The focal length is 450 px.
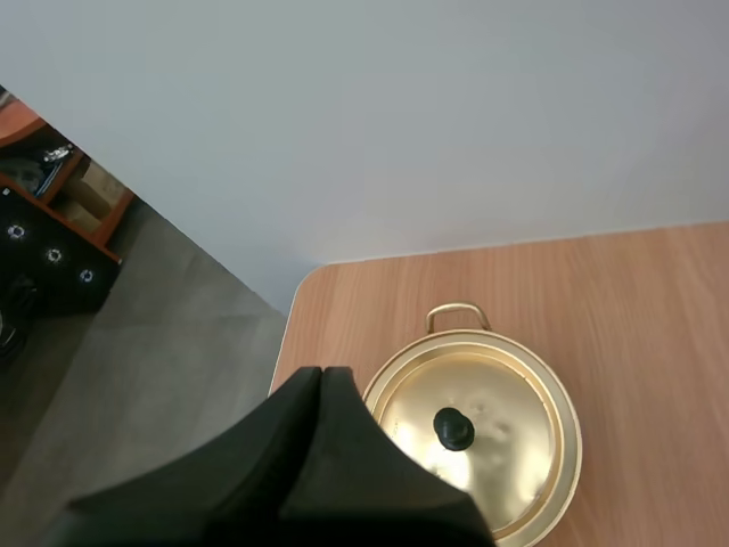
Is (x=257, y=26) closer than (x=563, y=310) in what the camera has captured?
Yes

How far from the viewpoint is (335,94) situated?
1.152ft

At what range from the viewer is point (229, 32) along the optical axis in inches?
12.42

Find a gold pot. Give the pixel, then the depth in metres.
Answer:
(572,438), 0.304 metres

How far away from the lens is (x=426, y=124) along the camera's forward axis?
0.367 meters

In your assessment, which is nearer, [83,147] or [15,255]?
[83,147]

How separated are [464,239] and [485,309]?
86 millimetres

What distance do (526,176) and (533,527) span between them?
0.282 metres

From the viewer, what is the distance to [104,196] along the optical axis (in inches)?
82.48

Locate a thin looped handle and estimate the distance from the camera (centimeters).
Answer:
(458,307), 47.3 centimeters

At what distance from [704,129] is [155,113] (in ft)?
1.485

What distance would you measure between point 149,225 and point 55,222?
16.87 inches

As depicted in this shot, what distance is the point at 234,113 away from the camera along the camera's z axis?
379 millimetres

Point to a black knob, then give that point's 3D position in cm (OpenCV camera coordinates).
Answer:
(455, 427), at (5.8, 10.9, 31.0)

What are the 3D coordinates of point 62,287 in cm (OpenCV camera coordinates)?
(-129.5, 6.3, 183.0)

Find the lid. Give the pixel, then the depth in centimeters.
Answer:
(507, 393), 33.9 centimeters

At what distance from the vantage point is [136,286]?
1.942 meters

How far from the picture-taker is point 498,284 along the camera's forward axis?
475mm

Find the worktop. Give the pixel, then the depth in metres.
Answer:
(638, 309), 0.405 metres

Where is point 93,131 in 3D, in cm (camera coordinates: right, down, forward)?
(-26.3, -13.3, 41.4)

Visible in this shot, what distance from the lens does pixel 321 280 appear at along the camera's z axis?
0.576 meters
